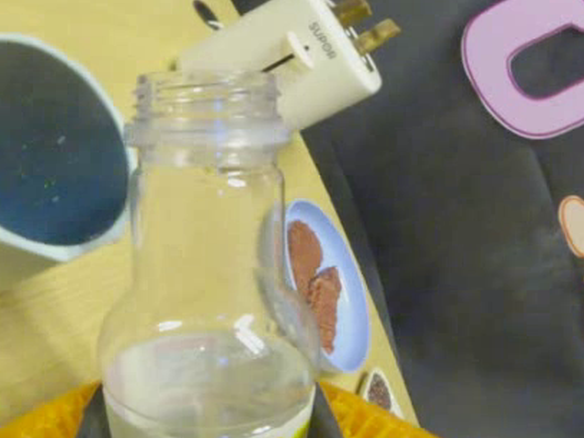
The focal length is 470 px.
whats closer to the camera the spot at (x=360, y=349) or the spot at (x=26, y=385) The spot at (x=26, y=385)
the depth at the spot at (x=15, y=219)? Around 18.9cm
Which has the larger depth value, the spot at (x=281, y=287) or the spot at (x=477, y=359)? The spot at (x=477, y=359)
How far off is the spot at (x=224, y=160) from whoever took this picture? Around 10.1cm
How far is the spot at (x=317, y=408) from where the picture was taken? Around 12.9cm
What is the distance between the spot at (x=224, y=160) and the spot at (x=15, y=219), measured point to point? Around 14.2cm
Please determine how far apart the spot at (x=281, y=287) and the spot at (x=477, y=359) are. Around 79.8cm
